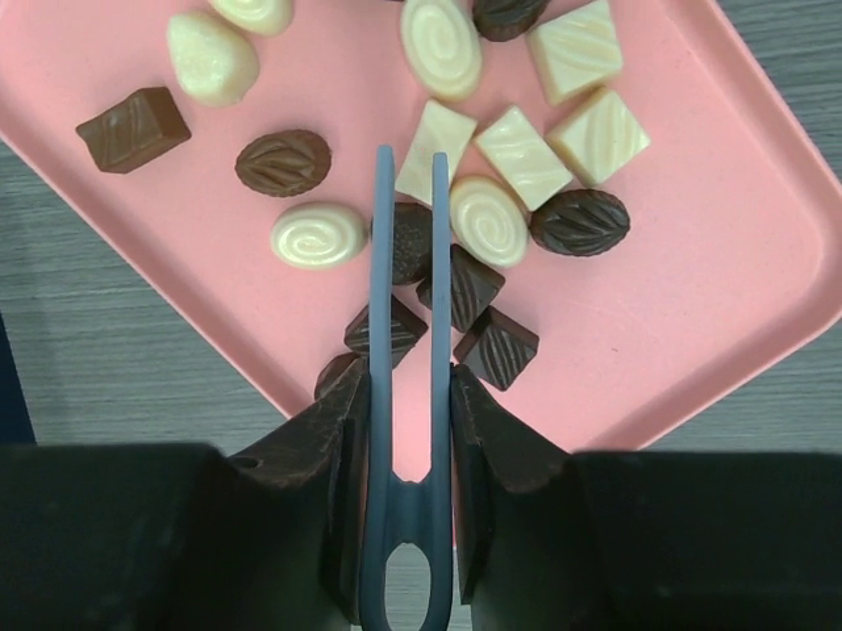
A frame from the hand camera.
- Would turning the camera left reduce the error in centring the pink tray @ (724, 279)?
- No.
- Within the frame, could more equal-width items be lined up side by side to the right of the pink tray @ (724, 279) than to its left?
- No.
